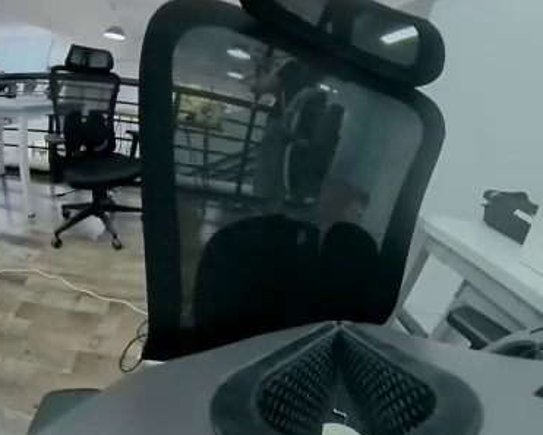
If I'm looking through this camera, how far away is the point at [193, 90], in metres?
0.250
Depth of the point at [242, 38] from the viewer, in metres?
0.249
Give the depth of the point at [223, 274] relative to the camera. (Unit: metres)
0.297
